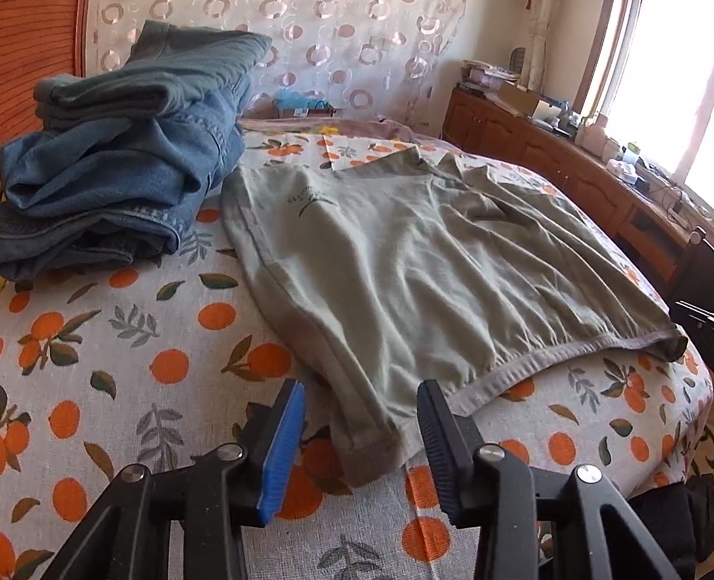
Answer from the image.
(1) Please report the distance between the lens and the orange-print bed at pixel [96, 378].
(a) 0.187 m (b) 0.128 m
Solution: (b)
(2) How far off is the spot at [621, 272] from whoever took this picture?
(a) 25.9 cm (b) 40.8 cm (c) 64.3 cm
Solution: (a)
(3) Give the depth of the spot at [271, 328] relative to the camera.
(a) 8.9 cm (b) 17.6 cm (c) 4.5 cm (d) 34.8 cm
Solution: (b)
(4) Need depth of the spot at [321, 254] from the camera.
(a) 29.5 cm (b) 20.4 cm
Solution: (b)
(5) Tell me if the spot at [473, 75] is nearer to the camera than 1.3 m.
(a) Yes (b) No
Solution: (b)
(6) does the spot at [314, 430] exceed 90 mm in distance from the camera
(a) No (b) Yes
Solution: (b)
